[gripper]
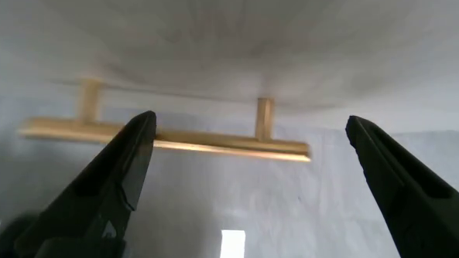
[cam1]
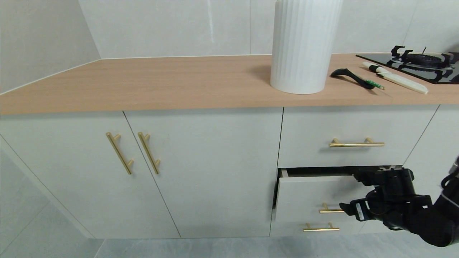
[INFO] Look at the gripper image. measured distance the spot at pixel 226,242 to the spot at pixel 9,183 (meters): 0.439
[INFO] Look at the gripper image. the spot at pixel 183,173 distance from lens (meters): 0.520
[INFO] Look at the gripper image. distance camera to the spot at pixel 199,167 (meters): 0.523
